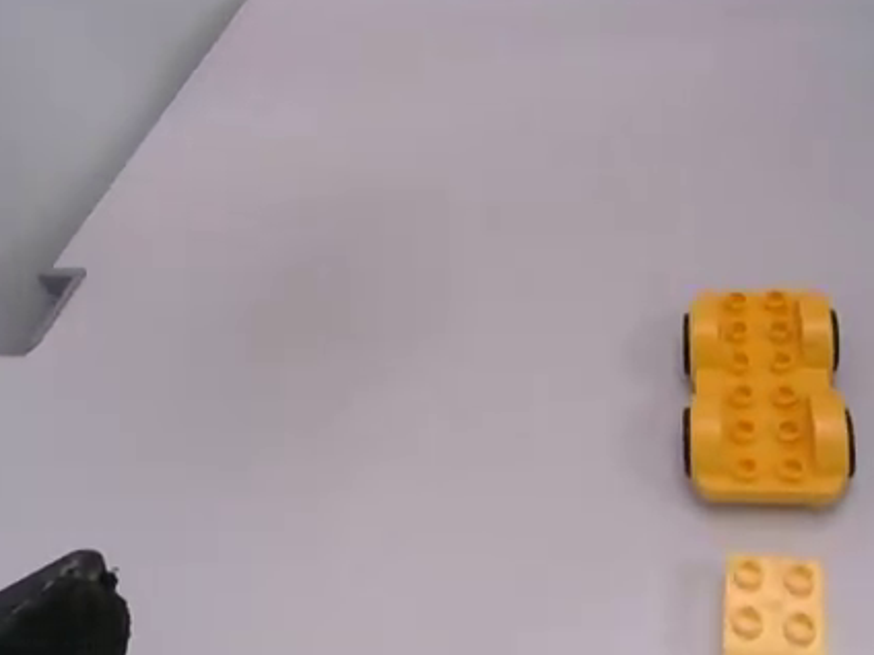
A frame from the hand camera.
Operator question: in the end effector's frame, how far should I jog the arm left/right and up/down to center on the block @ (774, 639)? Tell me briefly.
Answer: Move the gripper 88 millimeters right and 136 millimeters down.
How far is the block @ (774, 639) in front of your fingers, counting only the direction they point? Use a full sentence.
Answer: Counting only the direction the gripper points, the block @ (774, 639) is ahead of the jaw tips by 114 millimeters.
